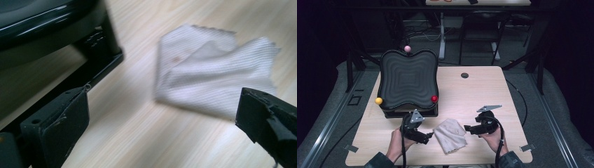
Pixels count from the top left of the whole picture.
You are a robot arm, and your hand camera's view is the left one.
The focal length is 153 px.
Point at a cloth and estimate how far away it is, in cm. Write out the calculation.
Location: (213, 76)
Opposite edges: (157, 62), (272, 84)
Apparent size = sqrt((272 - 157)^2 + (84 - 62)^2) = 117 px
True size ≈ 15.1 cm
Distance from the camera = focal length * true size / apparent size = 153 * 15.1 / 117 = 19.7 cm
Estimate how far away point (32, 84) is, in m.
0.200
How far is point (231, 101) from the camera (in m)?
0.186
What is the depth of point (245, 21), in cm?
24.1
